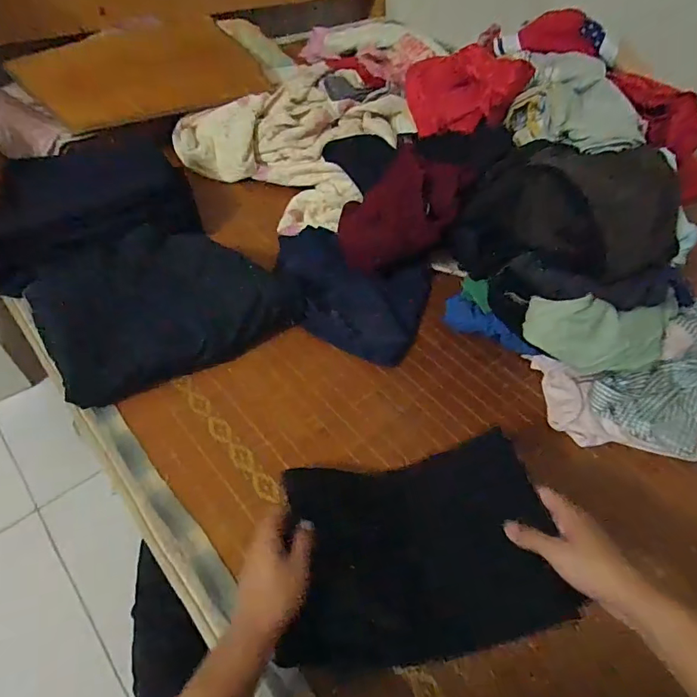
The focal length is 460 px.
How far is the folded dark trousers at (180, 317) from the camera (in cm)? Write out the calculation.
Edge pixels: (58, 370), (288, 280)
Actual size ≈ 42.6 cm
Size in the image = sqrt((288 - 58)^2 + (370 - 280)^2) = 247 px
Distance from the camera = focal length * actual size / size in the image = 460 * 42.6 / 247 = 79.3 cm
